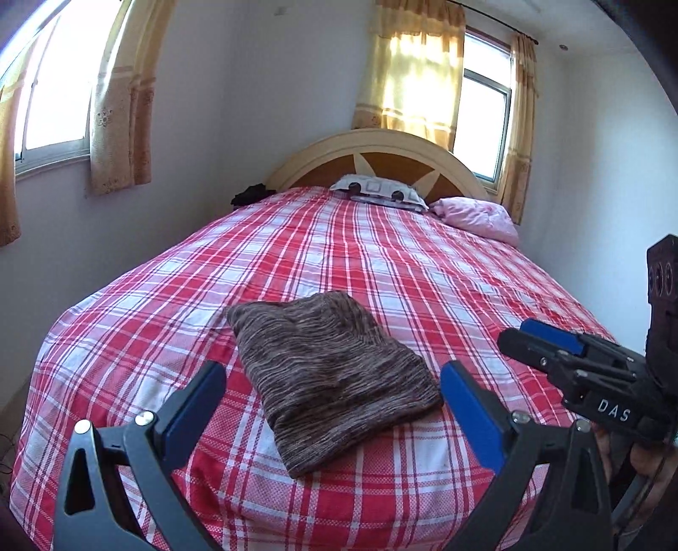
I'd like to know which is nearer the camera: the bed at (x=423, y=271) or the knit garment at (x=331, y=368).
knit garment

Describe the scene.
A bedroom with white walls holds a large bed covered in a plaid sheet, with pillows by a rounded wooden headboard. A brown striped cloth lies near the foot of the bed, and yellowish curtains hang at the windows. Black gripper jaws with blue pads reach in from the bottom and right.

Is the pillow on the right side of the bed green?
No, it's pink.

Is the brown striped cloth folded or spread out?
The brown striped cloth is folded.

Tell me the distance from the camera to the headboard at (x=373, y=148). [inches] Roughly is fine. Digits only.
67

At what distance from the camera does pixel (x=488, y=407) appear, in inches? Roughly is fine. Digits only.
3

